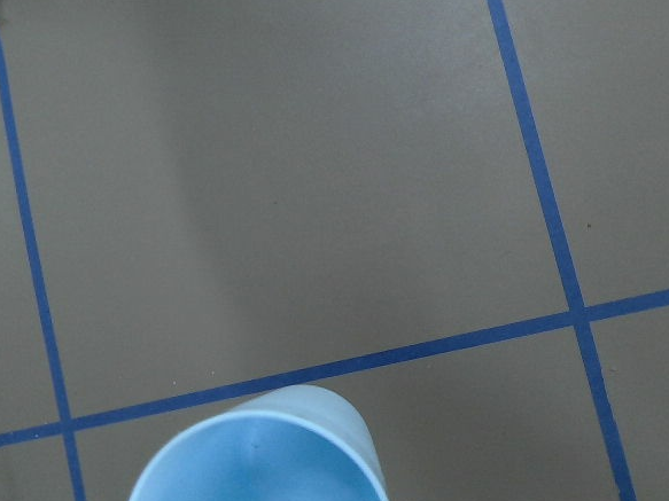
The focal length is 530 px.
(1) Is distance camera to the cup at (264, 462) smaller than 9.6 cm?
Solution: No.
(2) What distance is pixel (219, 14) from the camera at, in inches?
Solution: 16.2 in.
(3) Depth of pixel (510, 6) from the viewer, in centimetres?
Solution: 36.6 cm.
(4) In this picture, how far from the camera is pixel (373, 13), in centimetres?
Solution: 38.6 cm.
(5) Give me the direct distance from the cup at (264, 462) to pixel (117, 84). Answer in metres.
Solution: 0.333 m.
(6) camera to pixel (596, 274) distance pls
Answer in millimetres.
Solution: 347 mm.
